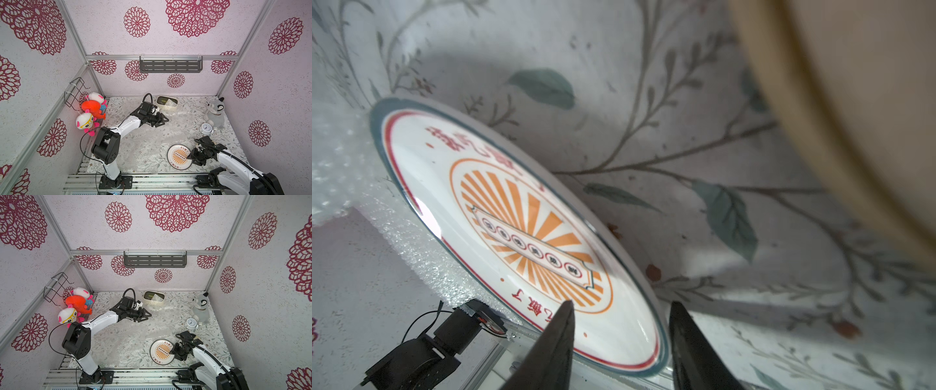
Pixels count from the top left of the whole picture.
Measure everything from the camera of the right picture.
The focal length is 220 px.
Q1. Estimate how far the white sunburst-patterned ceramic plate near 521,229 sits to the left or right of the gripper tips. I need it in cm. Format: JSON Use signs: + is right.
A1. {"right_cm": -5.5}

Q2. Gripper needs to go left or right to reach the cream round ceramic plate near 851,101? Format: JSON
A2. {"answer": "right"}

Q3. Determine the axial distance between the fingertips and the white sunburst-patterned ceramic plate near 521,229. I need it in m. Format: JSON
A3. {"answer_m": 0.034}

